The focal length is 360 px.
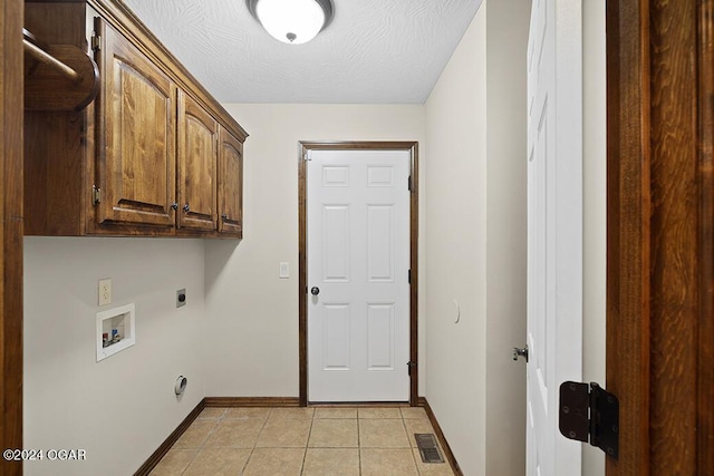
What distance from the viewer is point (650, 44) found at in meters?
0.48

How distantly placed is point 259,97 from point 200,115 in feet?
2.91

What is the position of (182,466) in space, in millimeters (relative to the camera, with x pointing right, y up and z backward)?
(-1043, -1366, -2156)

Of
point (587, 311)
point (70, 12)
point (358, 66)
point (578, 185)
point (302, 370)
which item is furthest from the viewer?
point (302, 370)

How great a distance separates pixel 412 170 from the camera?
2.94 metres

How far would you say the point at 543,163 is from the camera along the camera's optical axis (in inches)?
34.4

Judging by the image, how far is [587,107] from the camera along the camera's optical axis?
2.46ft

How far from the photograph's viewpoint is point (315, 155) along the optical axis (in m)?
2.96

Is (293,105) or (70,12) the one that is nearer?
(70,12)

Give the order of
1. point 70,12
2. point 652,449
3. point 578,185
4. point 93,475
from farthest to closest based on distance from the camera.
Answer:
point 93,475
point 70,12
point 578,185
point 652,449

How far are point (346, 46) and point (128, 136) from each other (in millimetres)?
1259

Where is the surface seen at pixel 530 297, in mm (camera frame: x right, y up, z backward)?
(561, -191, -1167)

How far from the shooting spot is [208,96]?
2.12 meters

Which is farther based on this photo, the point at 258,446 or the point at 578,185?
the point at 258,446

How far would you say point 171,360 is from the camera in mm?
2414

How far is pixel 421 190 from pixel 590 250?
223cm

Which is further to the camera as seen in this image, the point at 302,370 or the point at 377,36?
the point at 302,370

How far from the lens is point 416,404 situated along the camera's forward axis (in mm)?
2908

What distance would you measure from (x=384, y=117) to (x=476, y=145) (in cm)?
133

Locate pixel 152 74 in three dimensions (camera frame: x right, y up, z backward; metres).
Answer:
(-0.88, 0.70, -1.55)

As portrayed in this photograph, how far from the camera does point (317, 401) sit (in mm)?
2953

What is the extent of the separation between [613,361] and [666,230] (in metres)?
0.23

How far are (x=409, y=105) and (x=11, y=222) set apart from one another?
280cm
